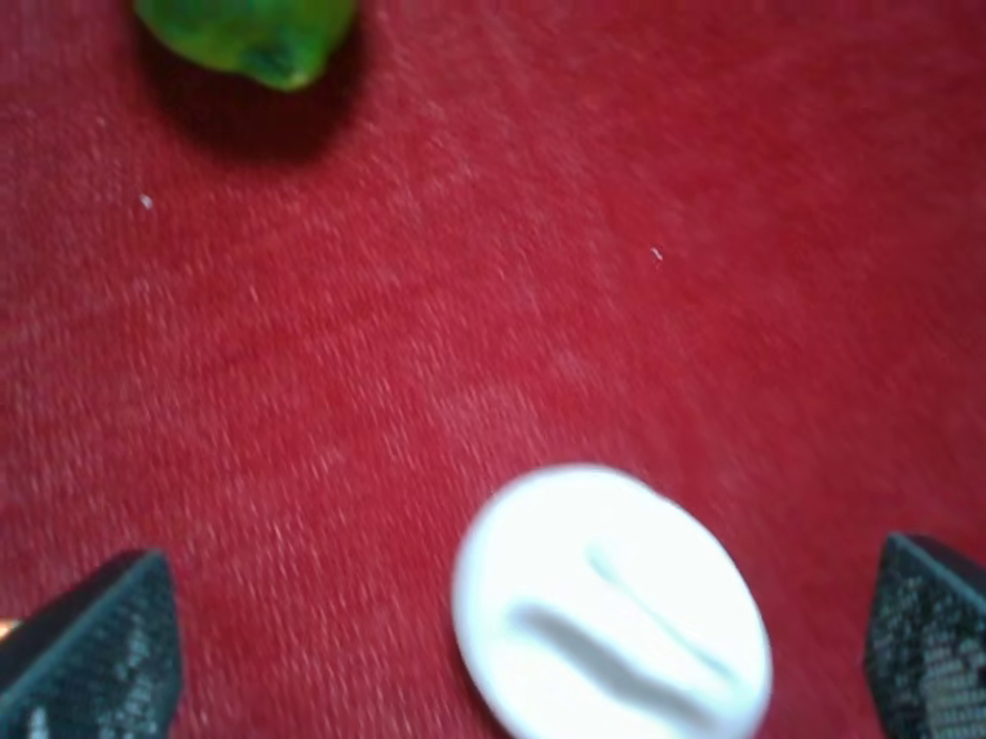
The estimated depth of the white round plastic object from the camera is 19 cm.
